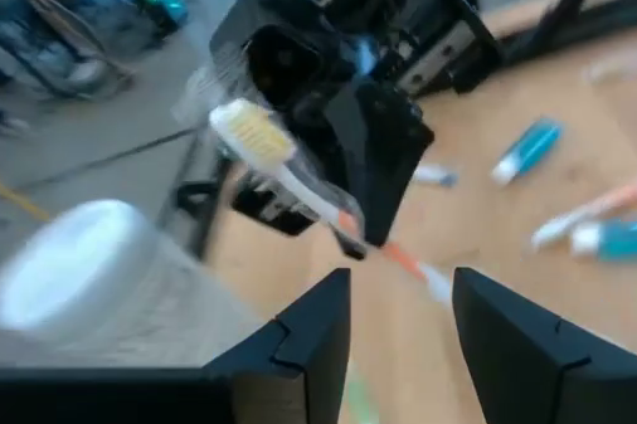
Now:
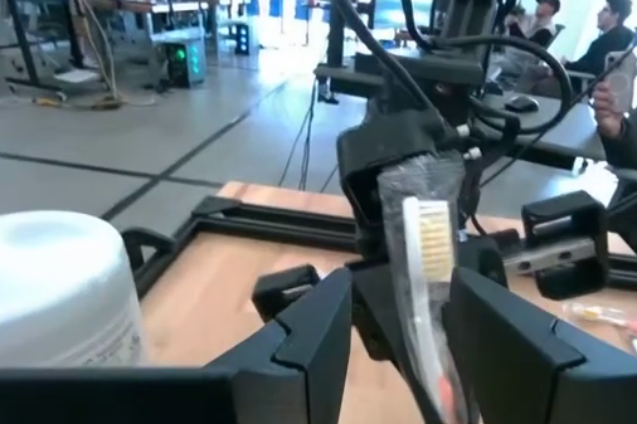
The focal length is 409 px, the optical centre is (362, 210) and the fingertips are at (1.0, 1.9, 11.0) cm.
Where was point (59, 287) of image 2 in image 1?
[91, 266]
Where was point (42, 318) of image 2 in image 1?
[85, 295]
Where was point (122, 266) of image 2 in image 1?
[137, 227]
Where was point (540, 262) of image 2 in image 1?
[429, 68]
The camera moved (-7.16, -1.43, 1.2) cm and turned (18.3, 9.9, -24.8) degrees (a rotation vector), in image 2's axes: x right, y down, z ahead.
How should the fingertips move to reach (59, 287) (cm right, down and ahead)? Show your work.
In image 1: (91, 266)
Lens distortion: small
With the camera's turn undone = (91, 266) rotated by (-18.3, -9.9, 24.8) degrees = (-72, 257)
Shift in x = -72 − 59 = -131 px
Pixels from centre = -72 − 362 = -434 px
Depth = (focal length × move right − pixels from centre × move ahead) ÷ shift = (409 × (-7.16) − (-434) × 1.2) ÷ (-131) = (-2928.44 − (-520.8)) ÷ (-131) = -2407.64 ÷ (-131) = 18.4 cm
Right of the camera ≈ -13.8 cm
Down from the camera ≈ 3.5 cm
From the fingertips = (right, down, depth) − fingertips = (-13.8, 3.5, 18.4) − (1.0, 1.9, 11.0) = (-14.8, 1.6, 7.4) cm
Would closing now pinch that exact spot? no
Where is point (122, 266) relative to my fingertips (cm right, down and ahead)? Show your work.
In image 1: (137, 227)
Lens distortion: small
With the camera's turn undone = (137, 227) rotated by (-18.3, -9.9, 24.8) degrees = (14, 239)
Shift in x = 14 − 122 = -108 px
Pixels from centre = 14 − 362 = -348 px
Depth = (focal length × move right − pixels from centre × move ahead) ÷ shift = (409 × (-7.16) − (-348) × 1.2) ÷ (-108) = (-2928.44 − (-417.6)) ÷ (-108) = -2510.84 ÷ (-108) = 23.2 cm
Right of the camera = (x − centre x) × depth ÷ focal length = (122 − 362) × 23.2 ÷ 409 = -13.6 cm
Down from the camera = (y − centre y) × depth ÷ focal length = (266 − 210) × 23.2 ÷ 409 = 3.2 cm
From the fingertips = (right, down, depth) − fingertips = (-13.6, 3.2, 23.2) − (1.0, 1.9, 11.0) = (-14.6, 1.3, 12.2) cm
Would closing now pinch that exact spot? no
